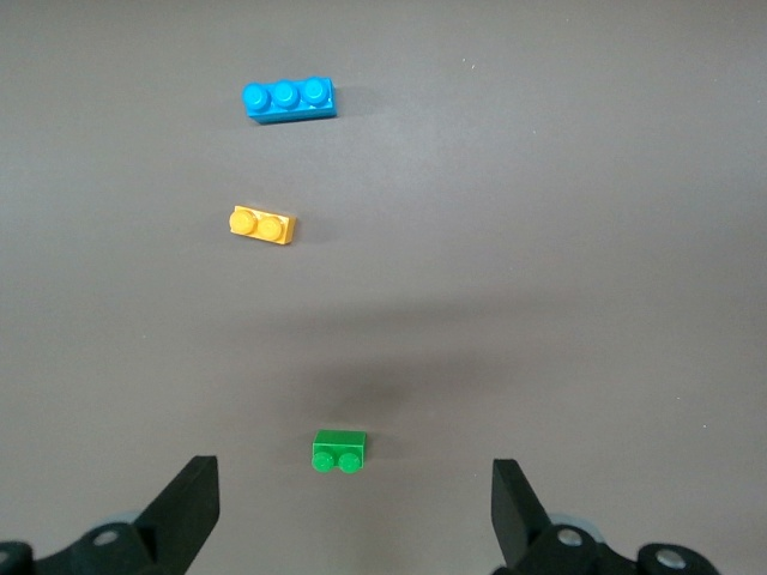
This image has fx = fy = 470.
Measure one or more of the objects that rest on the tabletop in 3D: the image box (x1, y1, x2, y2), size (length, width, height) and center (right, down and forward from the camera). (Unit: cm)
blue toy brick: [242, 77, 337, 123]; [9.3, 3.5, 5.0]; [-9.9, -20.2, 51.1] cm
yellow toy brick: [229, 206, 296, 244]; [6.7, 3.3, 4.6]; [-13.6, -7.2, 53.4] cm
green toy brick: [313, 430, 367, 473]; [6.3, 3.4, 4.6]; [-5.5, 20.2, 57.6] cm

